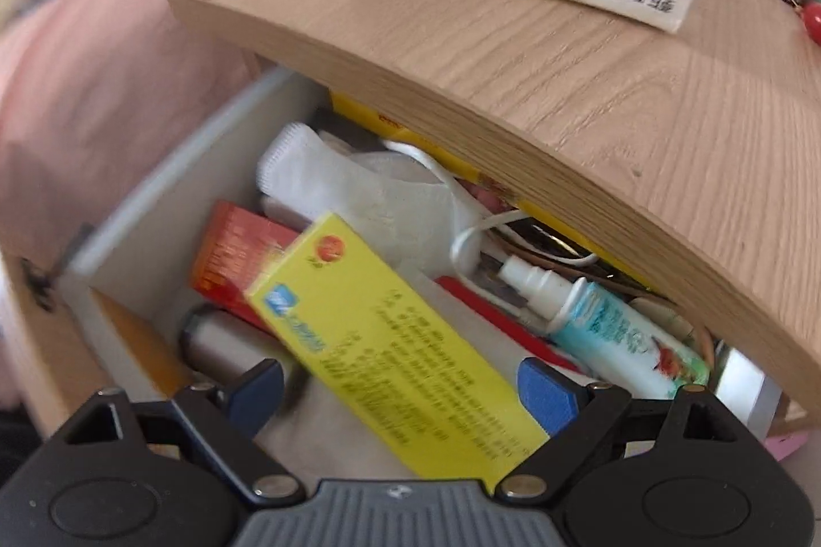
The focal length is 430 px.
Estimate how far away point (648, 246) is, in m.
0.122
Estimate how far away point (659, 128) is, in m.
0.128
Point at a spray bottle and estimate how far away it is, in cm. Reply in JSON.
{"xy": [611, 320], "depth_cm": 21.2}
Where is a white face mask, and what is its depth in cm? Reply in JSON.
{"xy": [371, 189], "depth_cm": 21.3}
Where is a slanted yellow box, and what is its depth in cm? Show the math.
Pixel: (388, 343)
Opposite edges: (351, 410), (442, 318)
Span in the image = sqrt((442 - 351)**2 + (410 - 318)**2) = 129 px
Physical span ~ 5.6 cm
Distance = focal length * physical span / span in the image = 430 * 5.6 / 129 = 18.7 cm
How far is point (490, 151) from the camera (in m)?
0.142
